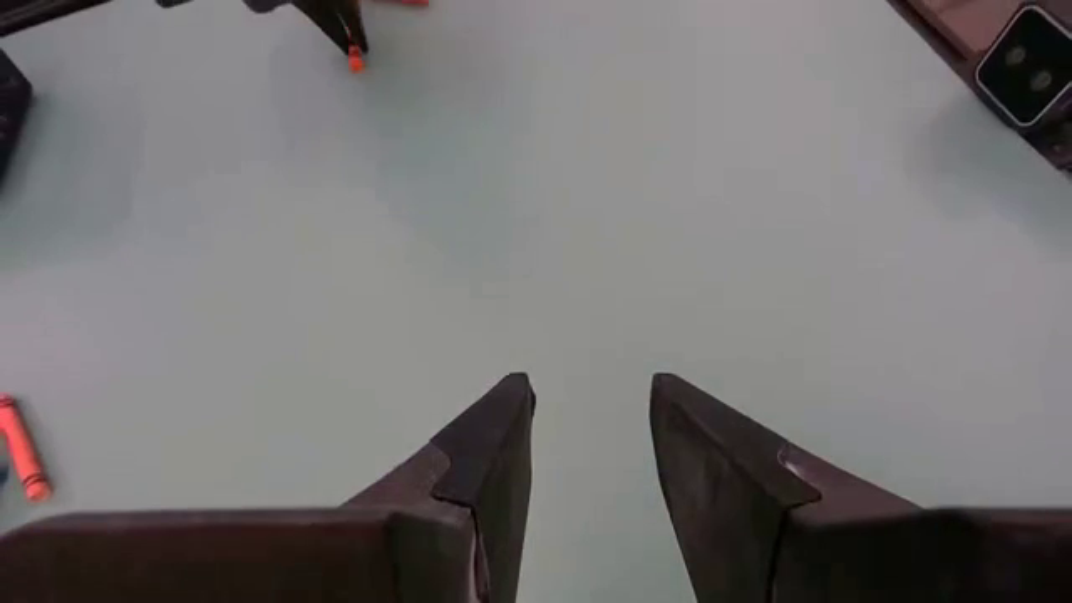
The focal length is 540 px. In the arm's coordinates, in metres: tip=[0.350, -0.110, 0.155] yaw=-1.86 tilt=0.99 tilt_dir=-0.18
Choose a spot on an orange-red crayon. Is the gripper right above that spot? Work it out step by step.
Orange-red crayon: at (20, 444)
Spot straight below the gripper: (624, 554)
Offset right in the picture ≈ -0.321 m
Offset up in the picture ≈ 0.063 m
Picture right, in the arm's axes = (cos(yaw), sin(yaw)) = (cos(-1.86), sin(-1.86)) = (-0.285, -0.958)
Picture up, in the arm's axes = (-sin(yaw), cos(yaw)) = (0.958, -0.285)
Move = offset right × picture right + offset up × picture up = -0.321 × (-0.285, -0.958) + 0.063 × (0.958, -0.285) = (0.152, 0.290) m
New position = tip + move = (0.350, -0.110) + (0.152, 0.290) = (0.502, 0.180) m
Distance to move = √(0.152² + 0.290²) = 0.327 m
Lined up (within 0.02 m)? 0.327 ≥ 0.02, so no
